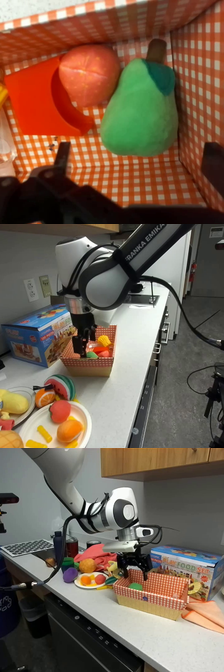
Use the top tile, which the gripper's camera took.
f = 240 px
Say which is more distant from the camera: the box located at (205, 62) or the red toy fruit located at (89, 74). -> The farther one is the red toy fruit.
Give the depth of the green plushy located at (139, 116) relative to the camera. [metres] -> 0.181 metres from the camera.
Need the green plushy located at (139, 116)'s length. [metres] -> It measures roughly 0.076 metres.
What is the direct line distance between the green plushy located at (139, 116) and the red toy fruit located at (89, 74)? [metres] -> Straight line: 0.049 metres.
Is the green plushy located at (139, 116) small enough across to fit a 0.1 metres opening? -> Yes
